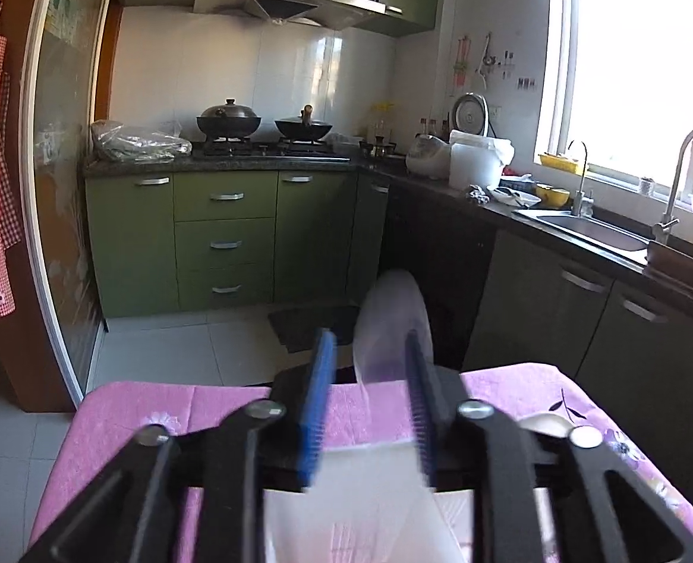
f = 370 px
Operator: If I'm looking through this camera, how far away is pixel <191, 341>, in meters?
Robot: 1.570
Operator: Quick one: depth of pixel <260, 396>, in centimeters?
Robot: 36.6
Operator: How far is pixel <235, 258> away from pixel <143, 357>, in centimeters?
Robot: 62.1
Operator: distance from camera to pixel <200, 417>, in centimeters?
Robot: 32.4
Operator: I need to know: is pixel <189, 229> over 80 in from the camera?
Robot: no
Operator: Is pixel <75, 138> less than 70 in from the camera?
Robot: yes
